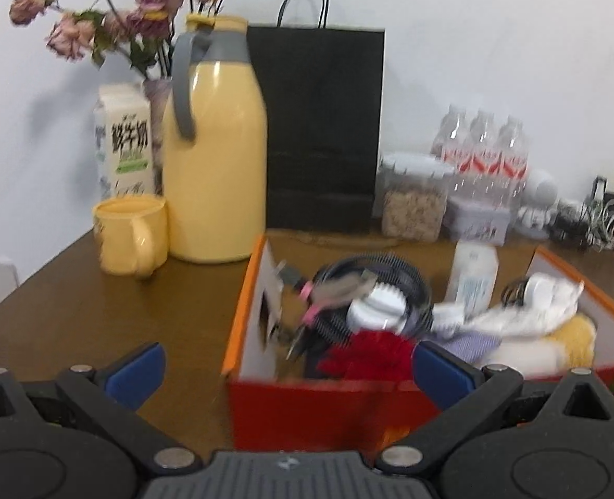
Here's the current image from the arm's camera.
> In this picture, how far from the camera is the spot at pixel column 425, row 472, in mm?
58 millimeters.
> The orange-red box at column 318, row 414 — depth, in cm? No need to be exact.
19 centimeters.
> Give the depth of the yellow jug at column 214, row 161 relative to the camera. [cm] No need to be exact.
44 centimeters.
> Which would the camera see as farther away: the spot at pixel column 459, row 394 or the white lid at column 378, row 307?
The white lid at column 378, row 307.
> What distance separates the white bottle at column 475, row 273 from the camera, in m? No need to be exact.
0.32 meters.
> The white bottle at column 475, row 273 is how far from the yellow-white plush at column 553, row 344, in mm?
97 millimeters.
